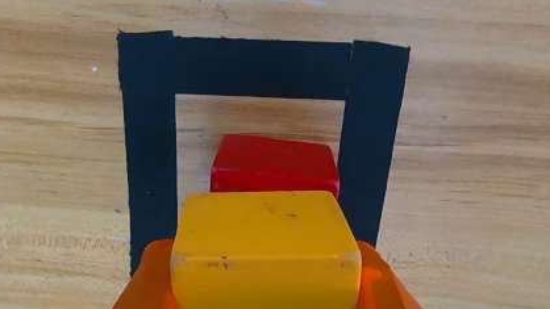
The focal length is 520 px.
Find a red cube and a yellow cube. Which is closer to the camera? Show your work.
Red cube: at (249, 163), depth: about 16.6 cm
Yellow cube: at (267, 262), depth: about 11.7 cm
Compare the depths: 11.7 < 16.6
Answer: yellow cube
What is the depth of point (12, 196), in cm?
21.2
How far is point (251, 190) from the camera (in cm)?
16.2
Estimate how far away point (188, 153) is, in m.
0.199
